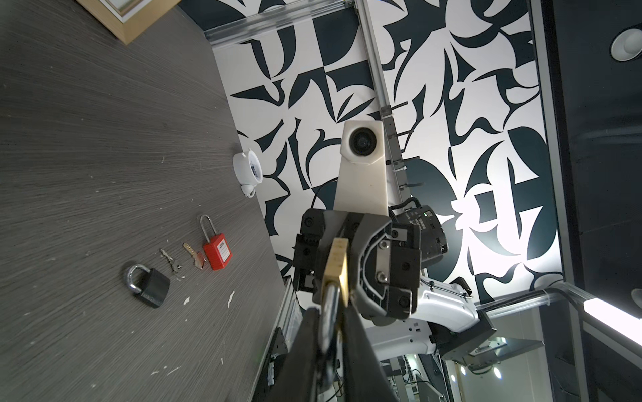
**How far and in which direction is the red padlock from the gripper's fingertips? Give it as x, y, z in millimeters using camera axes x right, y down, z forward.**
(-185, 39, 279)

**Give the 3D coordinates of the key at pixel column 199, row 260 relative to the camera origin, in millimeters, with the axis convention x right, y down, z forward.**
(-204, 100, 352)

